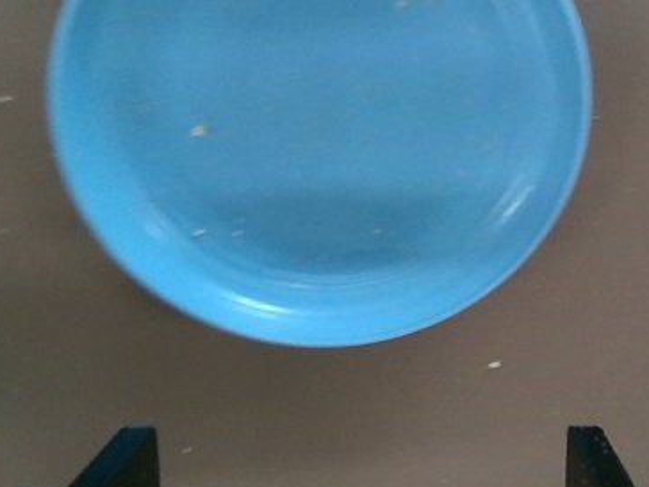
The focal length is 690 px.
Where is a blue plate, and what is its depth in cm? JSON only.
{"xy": [321, 99], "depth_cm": 27.4}
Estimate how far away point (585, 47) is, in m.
0.29
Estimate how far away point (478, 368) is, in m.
0.35
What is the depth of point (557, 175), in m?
0.29
